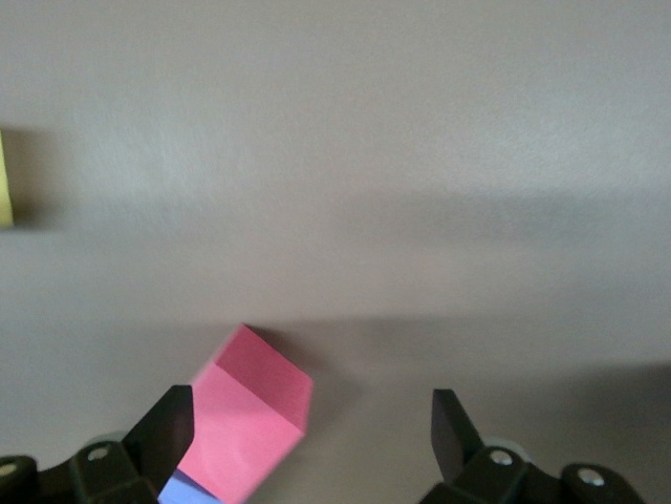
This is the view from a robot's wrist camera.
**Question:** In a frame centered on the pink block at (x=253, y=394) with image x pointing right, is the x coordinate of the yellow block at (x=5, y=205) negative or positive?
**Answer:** negative

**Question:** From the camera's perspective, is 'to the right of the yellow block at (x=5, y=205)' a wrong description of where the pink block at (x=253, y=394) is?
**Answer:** no

